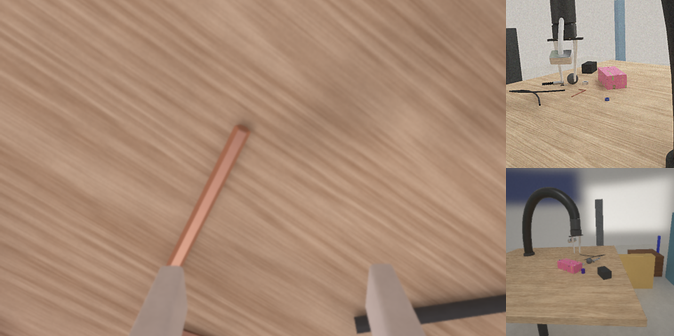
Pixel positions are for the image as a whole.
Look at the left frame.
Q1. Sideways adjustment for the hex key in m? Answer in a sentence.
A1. The TCP must translate sideways to align with the hex key, by 0.021 metres to the left.

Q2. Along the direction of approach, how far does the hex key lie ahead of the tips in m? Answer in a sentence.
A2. The axial distance from the jaws to the hex key is 0.041 metres.

